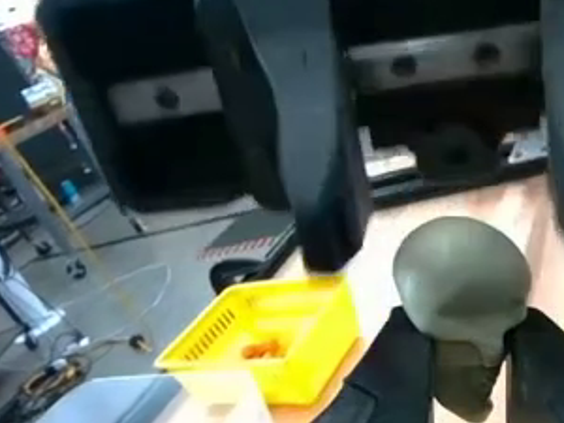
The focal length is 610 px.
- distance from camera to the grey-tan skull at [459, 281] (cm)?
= 8.7
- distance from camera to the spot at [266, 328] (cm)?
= 60.5
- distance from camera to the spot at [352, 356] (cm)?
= 50.9
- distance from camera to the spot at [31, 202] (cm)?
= 480.9
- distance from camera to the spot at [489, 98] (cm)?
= 14.7
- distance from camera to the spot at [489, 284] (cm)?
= 8.7
